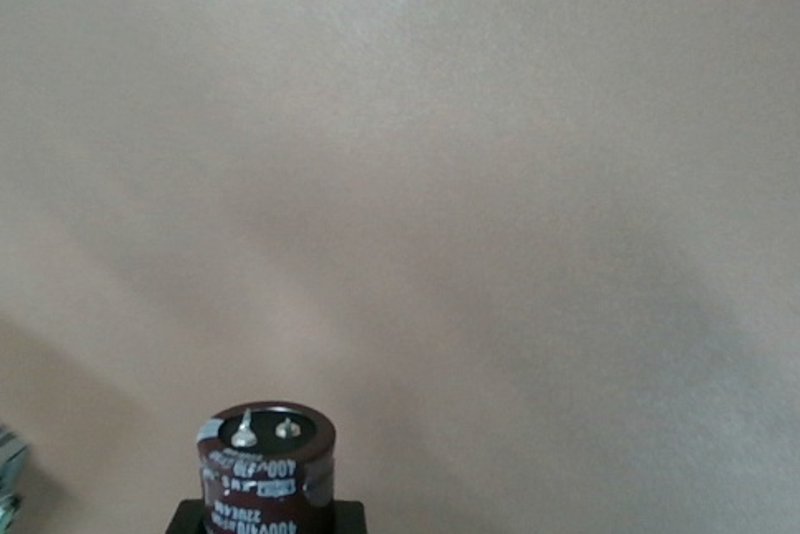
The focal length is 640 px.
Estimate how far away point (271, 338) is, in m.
0.238
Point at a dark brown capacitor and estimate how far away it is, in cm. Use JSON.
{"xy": [265, 452], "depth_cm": 13.3}
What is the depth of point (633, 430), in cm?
22.3
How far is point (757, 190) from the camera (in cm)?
19.5
